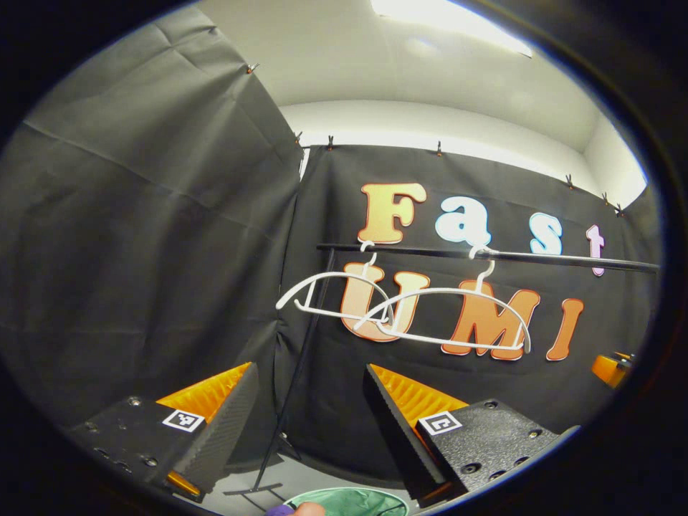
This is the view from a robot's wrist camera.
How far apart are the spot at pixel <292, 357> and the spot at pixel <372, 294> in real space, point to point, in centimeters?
46.2
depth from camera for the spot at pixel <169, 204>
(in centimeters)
41.0
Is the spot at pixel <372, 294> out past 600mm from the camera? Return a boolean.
True
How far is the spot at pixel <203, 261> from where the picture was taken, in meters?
0.546
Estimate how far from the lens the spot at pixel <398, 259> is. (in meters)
0.833
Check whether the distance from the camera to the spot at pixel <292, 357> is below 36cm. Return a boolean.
False
